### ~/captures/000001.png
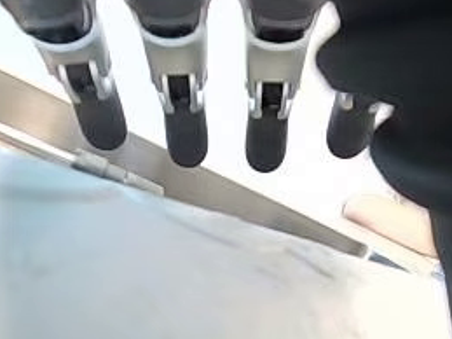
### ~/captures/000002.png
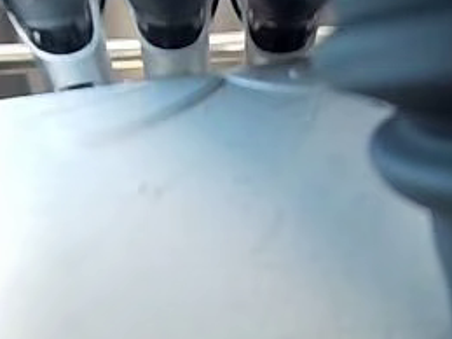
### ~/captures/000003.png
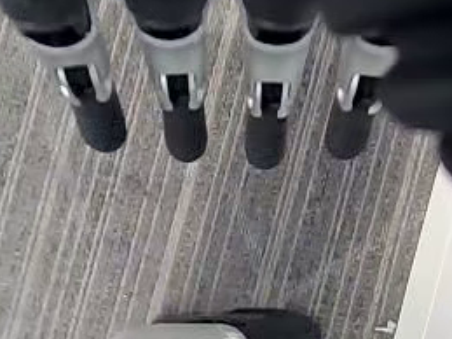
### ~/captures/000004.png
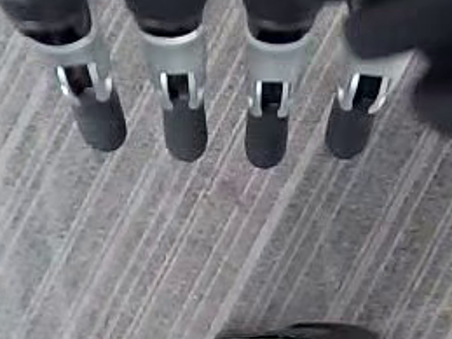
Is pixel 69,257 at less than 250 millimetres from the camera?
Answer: no
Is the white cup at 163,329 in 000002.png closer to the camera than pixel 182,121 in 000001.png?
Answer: yes
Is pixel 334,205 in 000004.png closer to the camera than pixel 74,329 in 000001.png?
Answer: no
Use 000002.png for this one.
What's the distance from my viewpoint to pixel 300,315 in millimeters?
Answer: 78
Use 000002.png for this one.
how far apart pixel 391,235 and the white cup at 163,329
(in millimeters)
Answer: 38
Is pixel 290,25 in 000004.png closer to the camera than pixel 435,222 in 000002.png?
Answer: no
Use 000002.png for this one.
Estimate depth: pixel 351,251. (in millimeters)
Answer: 80
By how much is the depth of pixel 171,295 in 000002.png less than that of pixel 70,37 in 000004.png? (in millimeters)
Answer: 44
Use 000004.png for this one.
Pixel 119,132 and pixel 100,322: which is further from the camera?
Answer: pixel 100,322
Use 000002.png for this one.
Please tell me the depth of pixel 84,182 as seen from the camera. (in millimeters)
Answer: 86
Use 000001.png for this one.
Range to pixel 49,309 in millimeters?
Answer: 100
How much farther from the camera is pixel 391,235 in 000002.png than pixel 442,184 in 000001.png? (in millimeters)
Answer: 22
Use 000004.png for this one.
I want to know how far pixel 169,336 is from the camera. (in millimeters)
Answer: 591
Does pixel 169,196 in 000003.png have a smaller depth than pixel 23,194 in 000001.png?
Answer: no
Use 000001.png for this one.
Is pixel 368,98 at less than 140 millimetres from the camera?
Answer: yes
